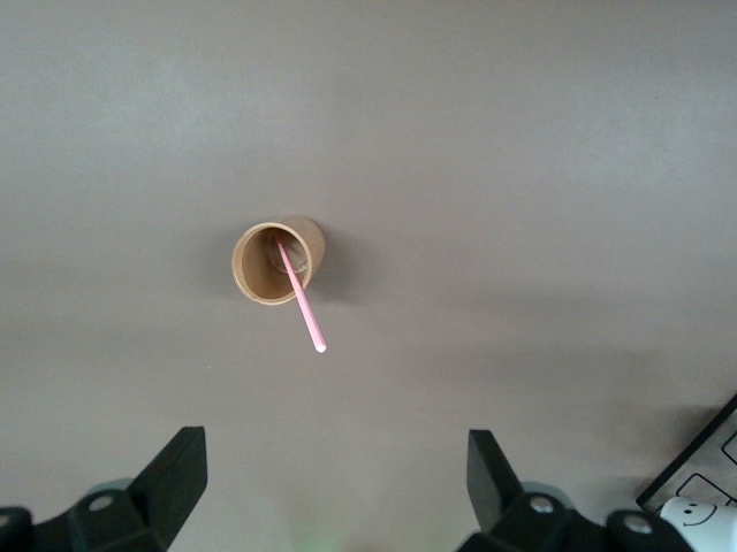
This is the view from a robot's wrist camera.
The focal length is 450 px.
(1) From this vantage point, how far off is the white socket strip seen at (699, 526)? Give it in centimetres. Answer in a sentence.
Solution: The white socket strip seen at (699, 526) sits about 61.5 cm away.
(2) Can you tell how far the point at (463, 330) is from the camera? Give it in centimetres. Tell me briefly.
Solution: Close to 57.6 cm.
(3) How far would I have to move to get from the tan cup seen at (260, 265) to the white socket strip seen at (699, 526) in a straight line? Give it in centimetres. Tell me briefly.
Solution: About 69.2 cm.
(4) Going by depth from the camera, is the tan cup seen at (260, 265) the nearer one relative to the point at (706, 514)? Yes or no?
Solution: yes
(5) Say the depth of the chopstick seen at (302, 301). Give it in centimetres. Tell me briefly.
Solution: Looks like 42.2 cm.
